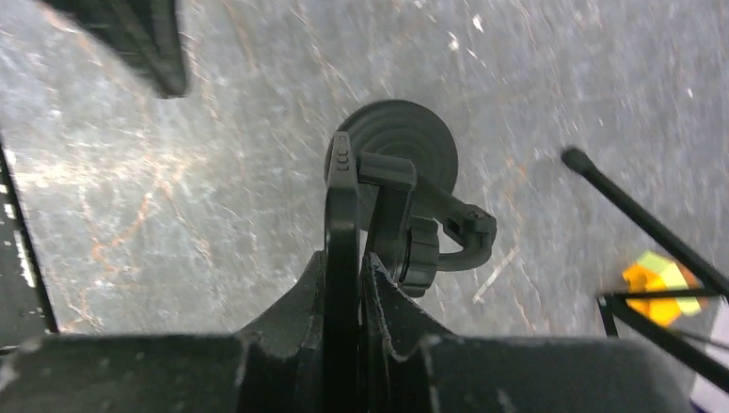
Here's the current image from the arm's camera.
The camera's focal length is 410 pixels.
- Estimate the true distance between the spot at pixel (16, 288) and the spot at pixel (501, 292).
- Straight line: 42.3 centimetres.
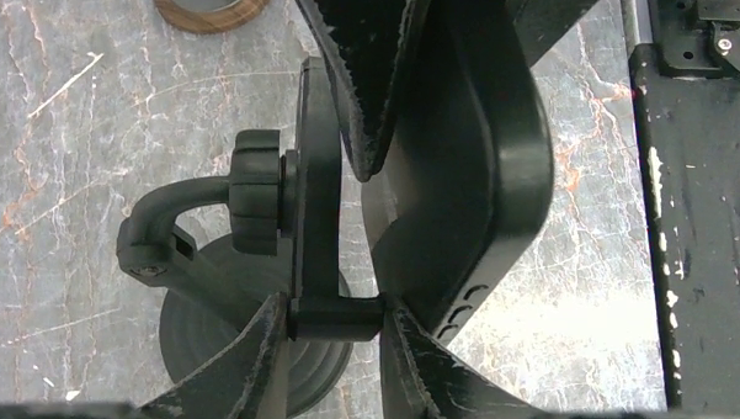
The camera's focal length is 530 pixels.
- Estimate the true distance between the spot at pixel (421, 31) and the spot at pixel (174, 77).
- Straight line: 35.2 centimetres.
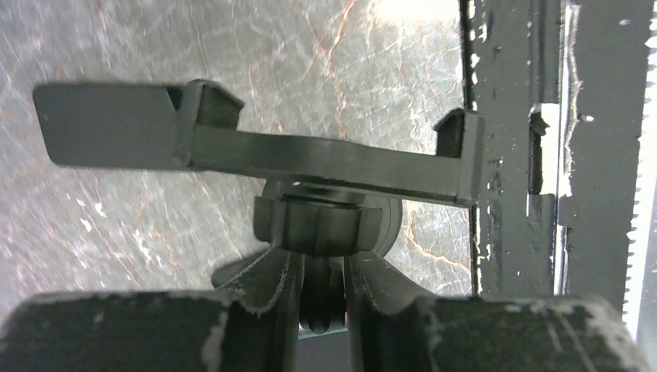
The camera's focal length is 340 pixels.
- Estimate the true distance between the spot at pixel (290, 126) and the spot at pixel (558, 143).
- Straight line: 20.3 centimetres.
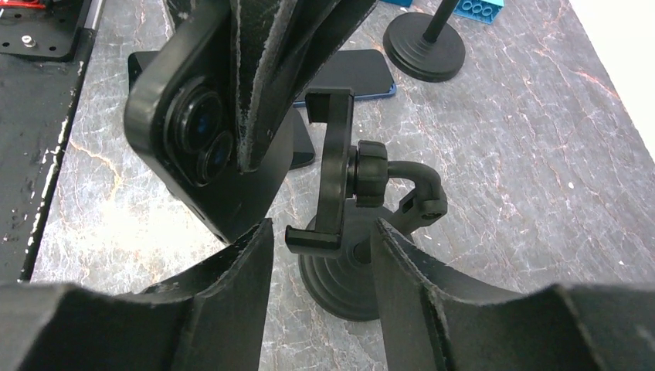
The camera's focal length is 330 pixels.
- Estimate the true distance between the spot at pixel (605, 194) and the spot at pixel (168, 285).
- Straight line: 50.7 centimetres.
